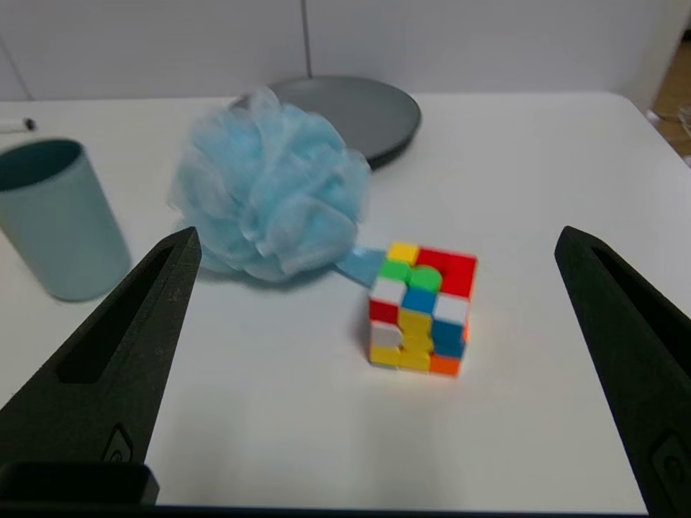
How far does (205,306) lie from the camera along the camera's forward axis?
0.344m

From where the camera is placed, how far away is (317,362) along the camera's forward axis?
303 millimetres

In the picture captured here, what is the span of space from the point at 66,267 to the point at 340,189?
199 mm

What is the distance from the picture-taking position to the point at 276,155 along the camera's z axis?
0.954ft

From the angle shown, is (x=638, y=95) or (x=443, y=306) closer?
(x=443, y=306)

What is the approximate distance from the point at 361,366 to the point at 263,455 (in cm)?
8.1

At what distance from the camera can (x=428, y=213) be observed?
0.424 m

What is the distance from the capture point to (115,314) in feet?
0.302

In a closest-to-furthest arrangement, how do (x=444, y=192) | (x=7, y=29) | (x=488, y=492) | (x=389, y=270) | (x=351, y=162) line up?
(x=488, y=492), (x=389, y=270), (x=351, y=162), (x=444, y=192), (x=7, y=29)

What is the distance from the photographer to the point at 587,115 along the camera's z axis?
22.21 inches

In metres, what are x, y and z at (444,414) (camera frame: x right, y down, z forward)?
(0.057, 0.091, 0.272)

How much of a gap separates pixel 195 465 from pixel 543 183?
385 mm

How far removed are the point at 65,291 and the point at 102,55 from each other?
414mm

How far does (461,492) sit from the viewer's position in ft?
0.782

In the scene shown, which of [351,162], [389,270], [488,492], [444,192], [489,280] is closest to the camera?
[488,492]

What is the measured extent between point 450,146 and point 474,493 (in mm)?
373

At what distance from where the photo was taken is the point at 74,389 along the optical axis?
75 millimetres

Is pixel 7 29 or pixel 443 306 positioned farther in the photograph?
pixel 7 29

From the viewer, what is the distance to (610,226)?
40.1 cm

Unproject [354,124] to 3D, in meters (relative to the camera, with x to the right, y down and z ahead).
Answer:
(0.010, -0.155, 0.545)

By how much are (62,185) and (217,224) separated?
9.8 cm

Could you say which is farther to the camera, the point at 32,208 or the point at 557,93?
the point at 557,93

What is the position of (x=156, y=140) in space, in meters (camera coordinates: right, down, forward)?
(-0.225, -0.141, 0.553)
